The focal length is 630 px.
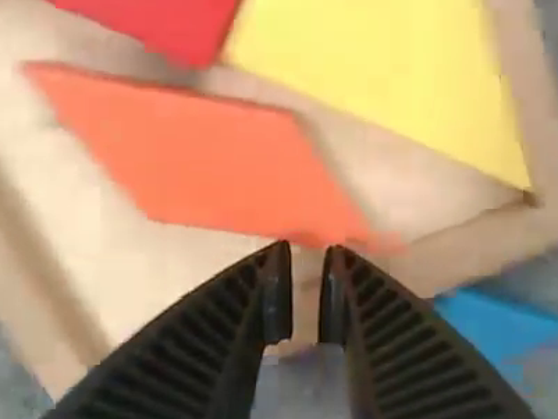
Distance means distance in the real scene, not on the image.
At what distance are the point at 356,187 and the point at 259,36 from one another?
0.129 feet

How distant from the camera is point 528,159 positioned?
13.2 cm

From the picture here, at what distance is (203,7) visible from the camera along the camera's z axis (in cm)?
11.3

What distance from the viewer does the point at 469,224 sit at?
14.0cm

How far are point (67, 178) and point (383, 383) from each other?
0.08 metres

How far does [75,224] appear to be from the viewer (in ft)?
0.44

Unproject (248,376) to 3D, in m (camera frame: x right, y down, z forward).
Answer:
(-0.005, 0.027, 0.107)

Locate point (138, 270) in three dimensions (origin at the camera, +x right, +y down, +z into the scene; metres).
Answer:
(-0.030, 0.013, 0.138)

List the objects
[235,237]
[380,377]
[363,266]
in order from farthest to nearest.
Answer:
1. [235,237]
2. [363,266]
3. [380,377]

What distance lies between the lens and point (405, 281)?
0.14m

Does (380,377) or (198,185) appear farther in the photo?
(198,185)

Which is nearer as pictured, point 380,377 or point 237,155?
point 380,377

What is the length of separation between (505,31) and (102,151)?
0.273 feet

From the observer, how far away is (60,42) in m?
0.12

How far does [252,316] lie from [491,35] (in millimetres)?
72

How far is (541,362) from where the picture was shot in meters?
0.16

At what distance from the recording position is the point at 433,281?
0.461 feet

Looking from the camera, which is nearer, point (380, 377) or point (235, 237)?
point (380, 377)

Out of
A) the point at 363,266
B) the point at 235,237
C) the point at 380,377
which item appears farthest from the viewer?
the point at 235,237

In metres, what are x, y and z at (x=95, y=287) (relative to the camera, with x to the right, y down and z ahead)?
(-0.039, 0.016, 0.138)

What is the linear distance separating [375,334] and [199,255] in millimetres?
50

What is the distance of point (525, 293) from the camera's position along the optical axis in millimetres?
154

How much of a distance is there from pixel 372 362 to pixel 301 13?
0.209ft
